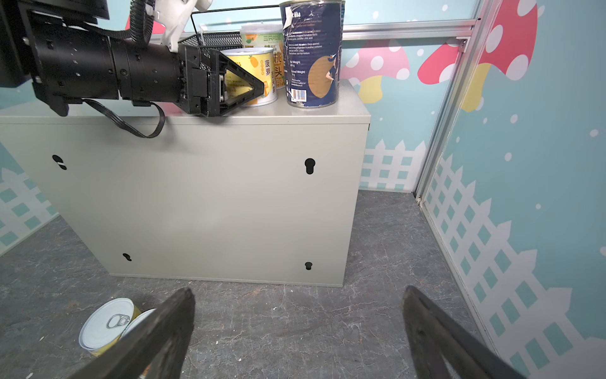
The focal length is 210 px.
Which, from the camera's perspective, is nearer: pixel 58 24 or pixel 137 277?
pixel 58 24

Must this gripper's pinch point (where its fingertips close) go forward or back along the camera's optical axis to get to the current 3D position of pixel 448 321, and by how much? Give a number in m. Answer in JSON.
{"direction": "back", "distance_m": 0.023}

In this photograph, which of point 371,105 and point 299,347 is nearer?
point 299,347

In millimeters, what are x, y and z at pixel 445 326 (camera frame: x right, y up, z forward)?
(49, -45, 70)

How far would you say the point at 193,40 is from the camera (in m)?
0.541

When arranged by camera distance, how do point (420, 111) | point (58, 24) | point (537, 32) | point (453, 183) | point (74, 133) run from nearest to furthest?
1. point (58, 24)
2. point (74, 133)
3. point (537, 32)
4. point (453, 183)
5. point (420, 111)

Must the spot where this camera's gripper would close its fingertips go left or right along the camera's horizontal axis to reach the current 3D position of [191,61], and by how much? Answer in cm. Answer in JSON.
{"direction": "left", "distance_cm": 10.8}

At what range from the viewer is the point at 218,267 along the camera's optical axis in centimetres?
44.5

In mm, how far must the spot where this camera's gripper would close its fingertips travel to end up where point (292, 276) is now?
377

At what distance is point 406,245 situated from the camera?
0.536 metres

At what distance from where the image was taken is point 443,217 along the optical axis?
60.1 centimetres

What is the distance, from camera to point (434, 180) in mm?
665

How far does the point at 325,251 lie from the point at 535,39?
49.1cm

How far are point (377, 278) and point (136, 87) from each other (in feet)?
1.694

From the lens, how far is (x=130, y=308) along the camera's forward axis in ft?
1.220

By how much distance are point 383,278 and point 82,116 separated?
584mm

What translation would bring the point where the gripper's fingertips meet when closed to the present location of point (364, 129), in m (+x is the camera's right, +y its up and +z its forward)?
(0.085, 0.111, 0.171)

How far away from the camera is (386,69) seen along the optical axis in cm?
56.3

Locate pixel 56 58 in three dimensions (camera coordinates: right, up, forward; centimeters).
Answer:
(-20.1, 9.5, 17.6)

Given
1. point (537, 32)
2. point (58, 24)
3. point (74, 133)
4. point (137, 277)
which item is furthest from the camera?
point (137, 277)

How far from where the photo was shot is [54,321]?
41.6 cm

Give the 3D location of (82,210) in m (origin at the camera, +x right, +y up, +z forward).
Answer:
(-0.385, -0.050, 0.378)

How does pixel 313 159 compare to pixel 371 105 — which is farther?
pixel 371 105

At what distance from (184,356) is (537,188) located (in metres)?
0.500

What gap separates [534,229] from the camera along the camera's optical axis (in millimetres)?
340

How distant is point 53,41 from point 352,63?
1.831 feet

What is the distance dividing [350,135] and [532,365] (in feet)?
1.467
